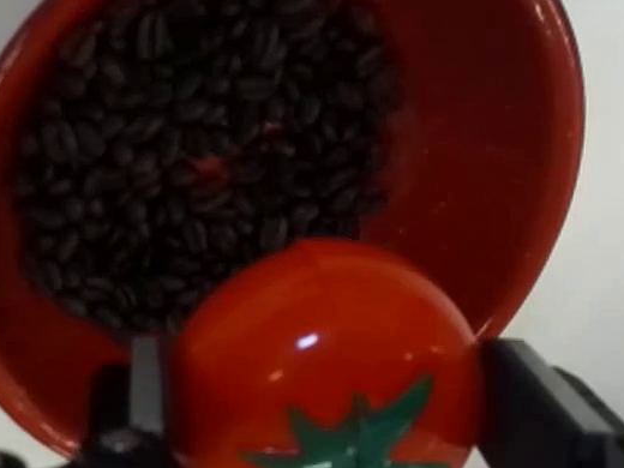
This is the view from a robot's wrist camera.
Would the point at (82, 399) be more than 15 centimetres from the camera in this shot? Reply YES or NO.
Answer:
YES.
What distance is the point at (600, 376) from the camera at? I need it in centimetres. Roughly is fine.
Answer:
40 centimetres.
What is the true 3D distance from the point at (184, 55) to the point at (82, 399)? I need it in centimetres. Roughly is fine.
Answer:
10 centimetres.
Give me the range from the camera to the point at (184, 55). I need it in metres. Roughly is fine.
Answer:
0.23 metres.
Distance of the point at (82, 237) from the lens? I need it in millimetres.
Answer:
237 millimetres.
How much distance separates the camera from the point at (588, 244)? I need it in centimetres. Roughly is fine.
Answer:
35 centimetres.
